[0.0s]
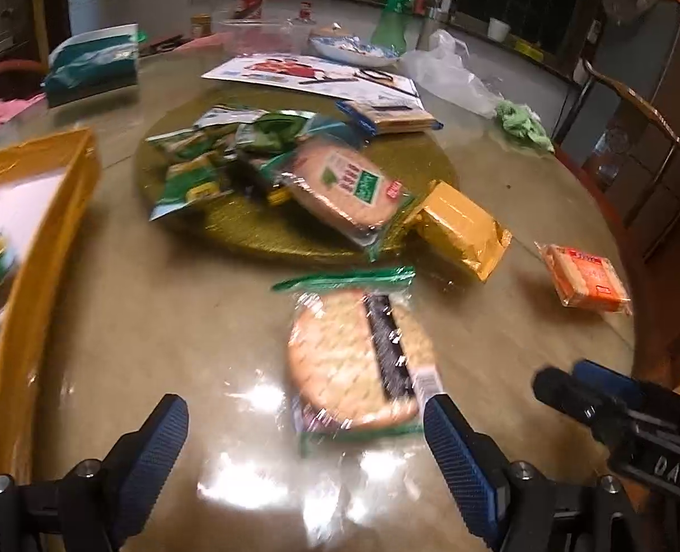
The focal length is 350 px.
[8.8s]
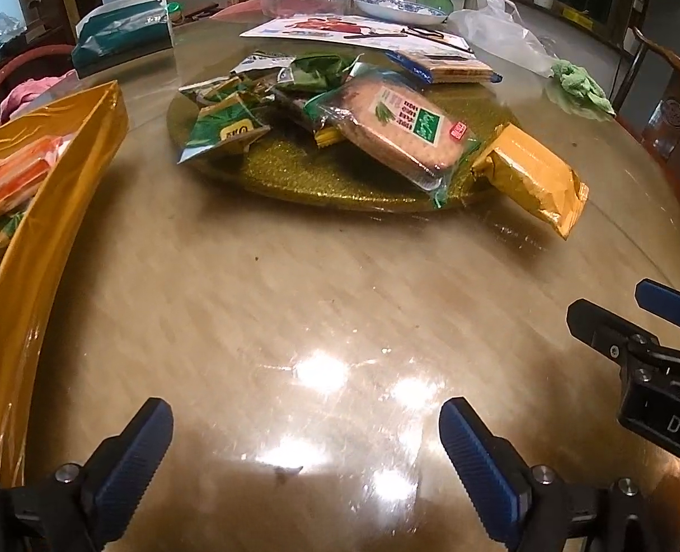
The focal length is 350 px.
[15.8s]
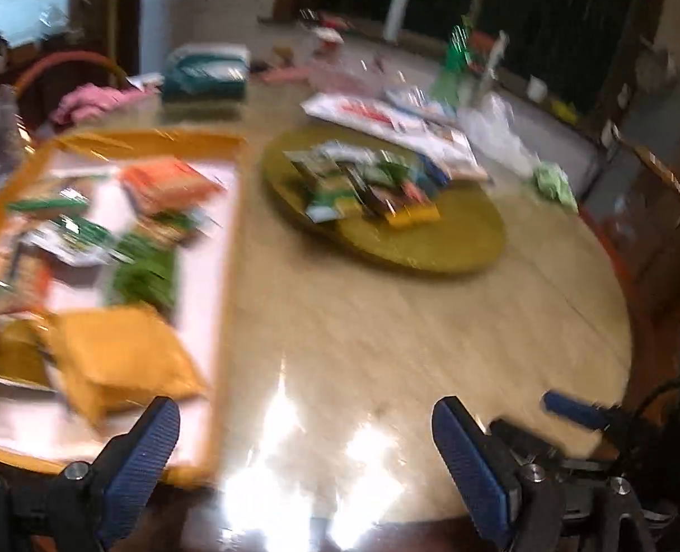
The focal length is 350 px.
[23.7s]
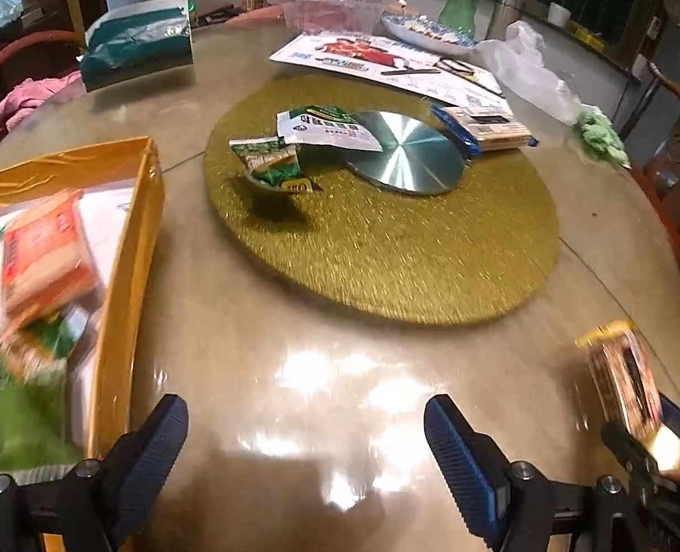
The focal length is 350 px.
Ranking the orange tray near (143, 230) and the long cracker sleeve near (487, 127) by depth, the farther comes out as the long cracker sleeve.
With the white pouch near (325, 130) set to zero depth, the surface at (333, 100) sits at 8 centimetres.
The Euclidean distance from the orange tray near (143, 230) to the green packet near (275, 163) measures 9 centimetres.
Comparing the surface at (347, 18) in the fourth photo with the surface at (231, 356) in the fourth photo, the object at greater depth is the surface at (347, 18) in the fourth photo.
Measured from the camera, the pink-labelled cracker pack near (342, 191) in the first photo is 22 centimetres away.
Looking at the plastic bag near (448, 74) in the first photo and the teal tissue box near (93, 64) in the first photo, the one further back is the plastic bag.
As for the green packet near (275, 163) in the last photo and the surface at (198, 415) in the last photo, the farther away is the green packet near (275, 163) in the last photo.
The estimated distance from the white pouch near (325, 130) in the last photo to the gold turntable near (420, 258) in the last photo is 11 centimetres.
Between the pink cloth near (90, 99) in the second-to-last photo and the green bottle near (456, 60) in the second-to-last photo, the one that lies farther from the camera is the green bottle.
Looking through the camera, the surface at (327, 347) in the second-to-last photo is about 25 centimetres away.
